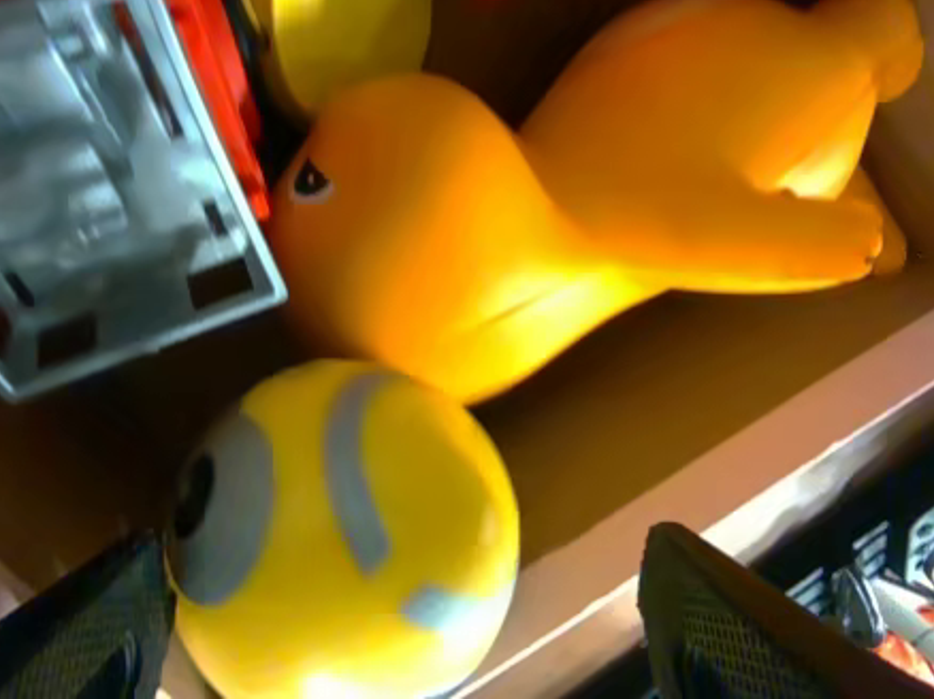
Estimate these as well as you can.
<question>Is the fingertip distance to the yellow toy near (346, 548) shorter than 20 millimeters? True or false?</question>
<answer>True.</answer>
